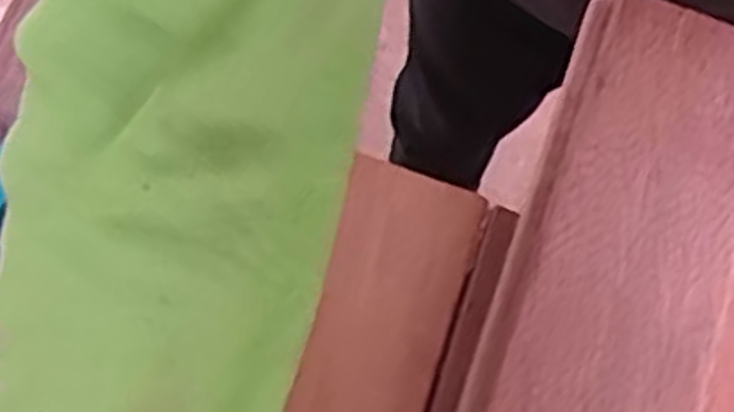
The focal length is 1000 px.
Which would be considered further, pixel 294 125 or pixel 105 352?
pixel 294 125

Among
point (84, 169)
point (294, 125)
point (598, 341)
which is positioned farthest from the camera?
point (598, 341)

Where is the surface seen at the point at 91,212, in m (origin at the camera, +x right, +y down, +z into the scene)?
(-0.063, 0.001, 0.225)

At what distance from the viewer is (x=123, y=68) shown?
0.764ft

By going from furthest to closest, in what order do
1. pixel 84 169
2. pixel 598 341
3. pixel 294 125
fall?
pixel 598 341 → pixel 294 125 → pixel 84 169

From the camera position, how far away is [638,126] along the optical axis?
0.361 m

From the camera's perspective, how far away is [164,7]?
23.0cm

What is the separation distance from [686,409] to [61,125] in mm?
211

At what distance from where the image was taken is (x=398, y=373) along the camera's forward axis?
0.345 metres

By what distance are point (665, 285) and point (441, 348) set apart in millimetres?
77

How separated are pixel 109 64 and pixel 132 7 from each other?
0.015 meters

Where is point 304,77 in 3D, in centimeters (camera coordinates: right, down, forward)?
(-1.6, -3.3, 25.3)

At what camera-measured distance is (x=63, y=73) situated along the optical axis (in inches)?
9.33

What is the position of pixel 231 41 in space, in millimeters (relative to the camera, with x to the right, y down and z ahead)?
(-31, -38, 229)

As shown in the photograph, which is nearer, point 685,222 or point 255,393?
point 255,393

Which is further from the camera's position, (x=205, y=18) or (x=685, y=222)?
(x=685, y=222)

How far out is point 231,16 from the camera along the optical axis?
22.7 centimetres

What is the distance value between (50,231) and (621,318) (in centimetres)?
19.0

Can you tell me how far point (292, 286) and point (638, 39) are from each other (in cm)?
18.9

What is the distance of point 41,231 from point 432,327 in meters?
0.160

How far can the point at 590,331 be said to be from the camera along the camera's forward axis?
331 millimetres

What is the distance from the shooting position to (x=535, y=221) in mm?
353

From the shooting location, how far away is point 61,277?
0.747 ft
